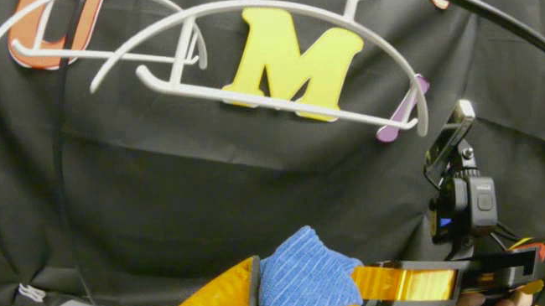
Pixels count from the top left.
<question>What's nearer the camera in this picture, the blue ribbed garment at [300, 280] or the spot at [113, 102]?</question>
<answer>blue ribbed garment at [300, 280]</answer>
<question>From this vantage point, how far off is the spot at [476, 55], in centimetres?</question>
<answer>71.3</answer>
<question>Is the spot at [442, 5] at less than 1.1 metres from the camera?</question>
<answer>yes</answer>
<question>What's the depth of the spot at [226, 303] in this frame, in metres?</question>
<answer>0.081</answer>
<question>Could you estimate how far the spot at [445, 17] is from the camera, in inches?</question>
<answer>25.2</answer>
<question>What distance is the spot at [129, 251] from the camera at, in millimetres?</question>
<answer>694</answer>
